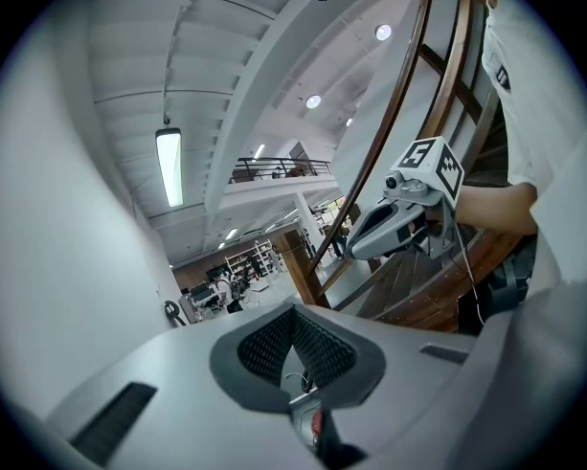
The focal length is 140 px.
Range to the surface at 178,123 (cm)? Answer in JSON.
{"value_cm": 92.6}
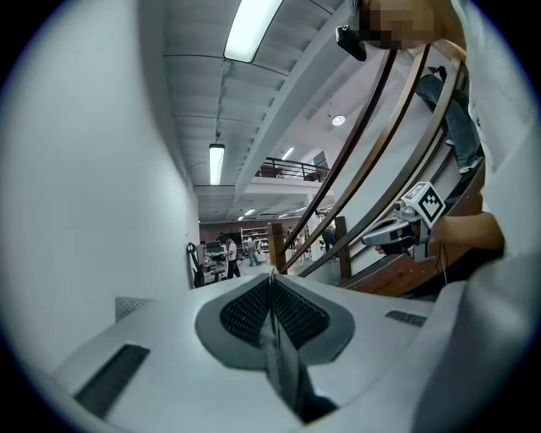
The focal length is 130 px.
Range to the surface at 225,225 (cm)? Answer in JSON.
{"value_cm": 639.3}
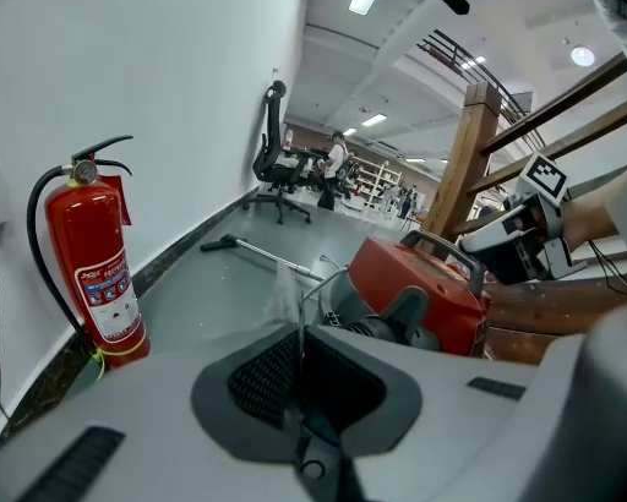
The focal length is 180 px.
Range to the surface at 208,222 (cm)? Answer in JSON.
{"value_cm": 94.3}
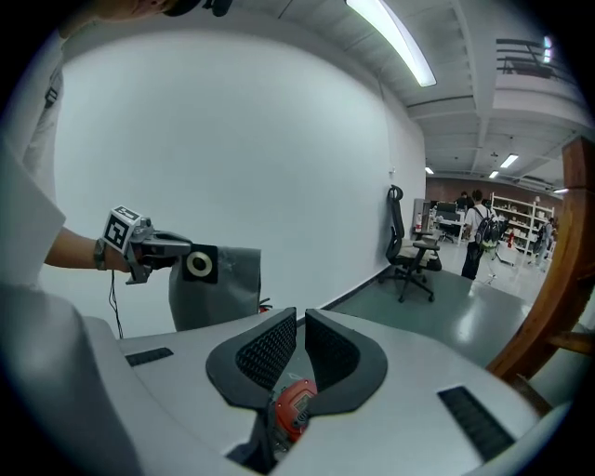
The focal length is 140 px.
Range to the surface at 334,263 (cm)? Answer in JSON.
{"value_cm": 112.2}
